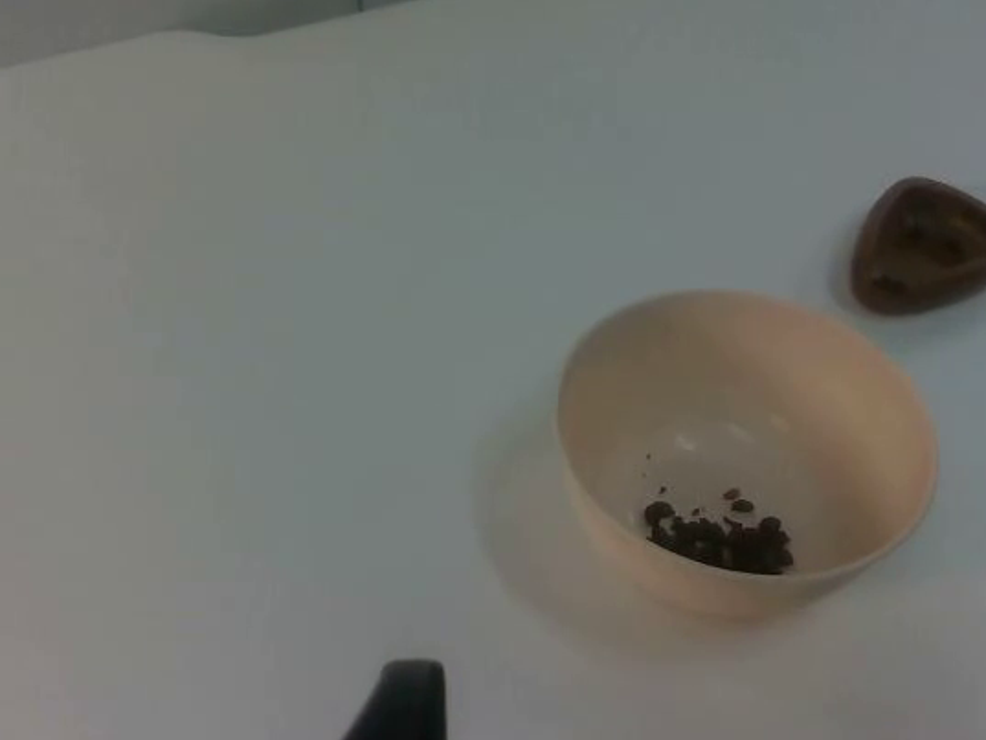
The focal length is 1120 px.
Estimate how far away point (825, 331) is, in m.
0.470
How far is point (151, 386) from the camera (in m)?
0.530
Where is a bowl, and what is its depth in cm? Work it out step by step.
Pixel: (801, 388)
Opposite edges: (584, 524), (889, 362)
Span in pixels = sqrt((889 - 584)^2 + (524 - 362)^2) = 345 px
Real span ≈ 14.4 cm
Distance = focal length * real span / span in pixels = 1120 * 14.4 / 345 = 46.7 cm
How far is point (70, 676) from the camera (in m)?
0.431
